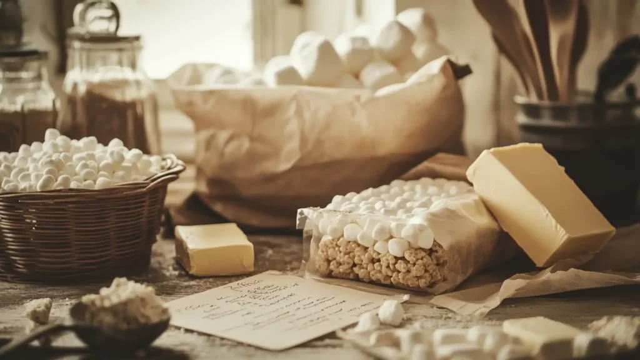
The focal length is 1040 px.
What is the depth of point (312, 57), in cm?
92.1
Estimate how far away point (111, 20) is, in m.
0.934
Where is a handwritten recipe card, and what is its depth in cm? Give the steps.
Pixel: (272, 310)
Edges: (172, 314), (400, 300)
Span in pixels = √((400 − 172)² + (314 − 300)²) = 228 px
Actual span ≈ 15.8 cm
Distance = focal length × actual span ÷ span in pixels = 1040 × 15.8 ÷ 228 = 72.1 cm
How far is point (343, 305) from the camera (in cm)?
72.6
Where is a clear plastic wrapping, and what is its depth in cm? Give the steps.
Pixel: (424, 230)
Edges: (304, 243), (499, 234)
Span in pixels = √((499 − 304)² + (243 − 234)²) = 195 px
Actual span ≈ 14.2 cm
Distance = focal length × actual span ÷ span in pixels = 1040 × 14.2 ÷ 195 = 75.7 cm
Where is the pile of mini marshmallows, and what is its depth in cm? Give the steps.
Pixel: (392, 207)
Edges: (321, 232), (472, 190)
Span in pixels = √((472 − 321)² + (232 − 190)²) = 157 px
Actual span ≈ 11.7 cm
Distance = focal length × actual span ÷ span in pixels = 1040 × 11.7 ÷ 157 = 77.5 cm
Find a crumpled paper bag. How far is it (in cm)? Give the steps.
Pixel: (311, 139)
Edges: (195, 157), (462, 119)
Span in pixels = √((462 − 195)² + (157 − 119)²) = 270 px
Actual span ≈ 23.2 cm
Distance = focal length × actual span ÷ span in pixels = 1040 × 23.2 ÷ 270 = 89.4 cm
